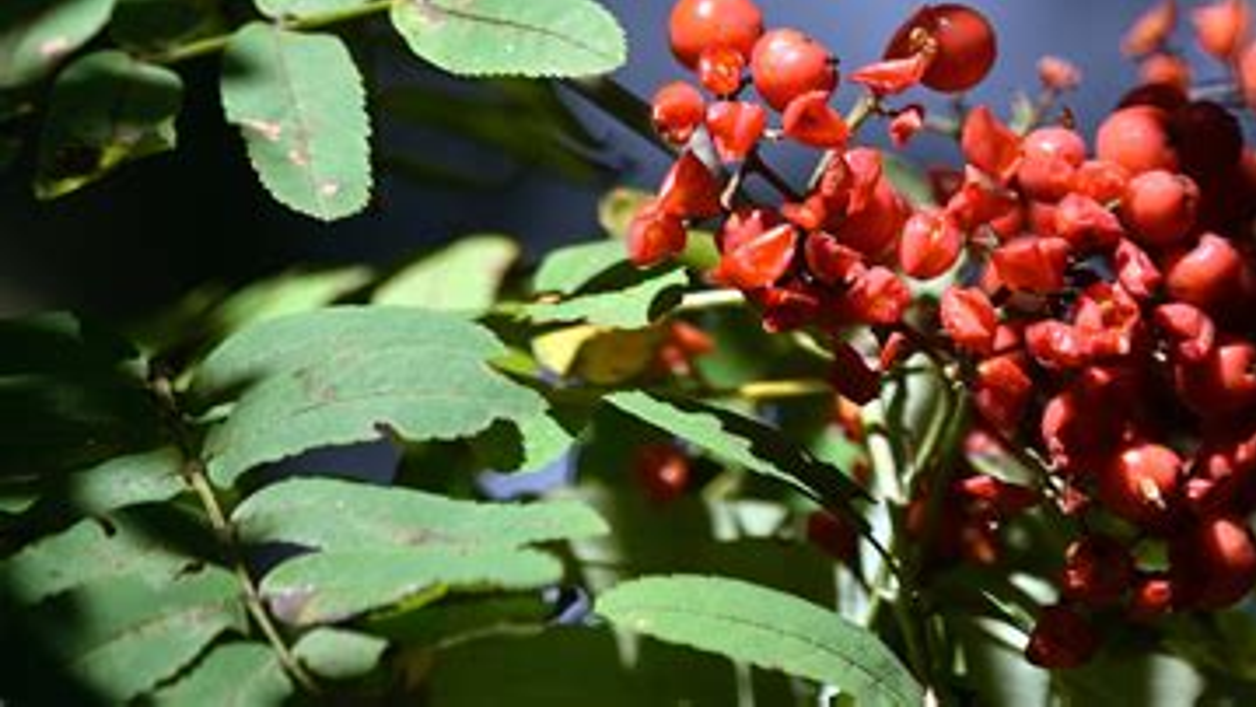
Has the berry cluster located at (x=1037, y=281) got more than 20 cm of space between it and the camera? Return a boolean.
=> true
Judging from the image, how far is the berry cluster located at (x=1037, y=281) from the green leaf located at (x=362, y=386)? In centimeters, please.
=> 6.4 cm
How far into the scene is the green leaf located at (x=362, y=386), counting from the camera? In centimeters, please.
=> 36.2 cm
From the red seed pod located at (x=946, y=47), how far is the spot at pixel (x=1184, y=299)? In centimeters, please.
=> 3.4 cm
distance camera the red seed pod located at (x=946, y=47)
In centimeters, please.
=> 38.6 cm
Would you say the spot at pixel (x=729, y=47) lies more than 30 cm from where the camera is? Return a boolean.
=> true
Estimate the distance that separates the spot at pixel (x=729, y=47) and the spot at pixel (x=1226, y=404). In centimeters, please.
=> 5.9 cm
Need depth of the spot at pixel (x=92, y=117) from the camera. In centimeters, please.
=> 38.8 cm
